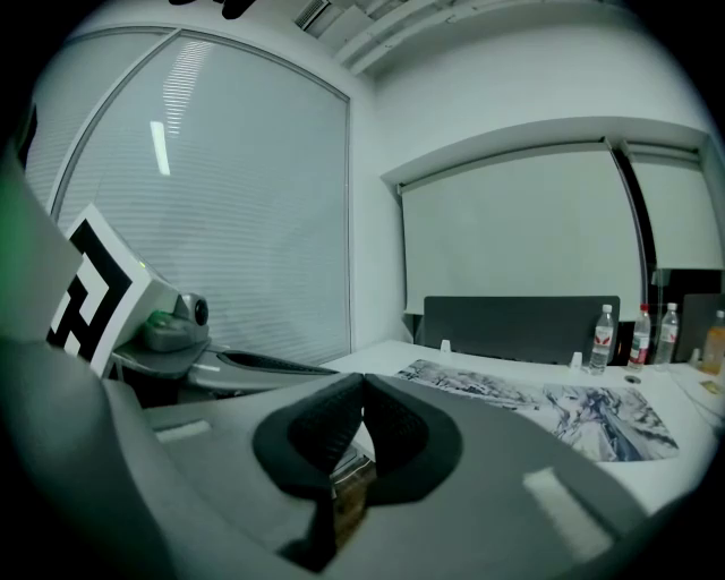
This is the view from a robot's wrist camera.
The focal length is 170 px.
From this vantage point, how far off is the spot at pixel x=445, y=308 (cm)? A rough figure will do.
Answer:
71 centimetres
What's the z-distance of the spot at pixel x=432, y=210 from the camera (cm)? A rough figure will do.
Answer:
92 centimetres
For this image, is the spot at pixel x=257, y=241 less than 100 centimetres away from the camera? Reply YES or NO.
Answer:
YES
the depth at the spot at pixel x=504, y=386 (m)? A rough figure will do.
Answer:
0.38 metres
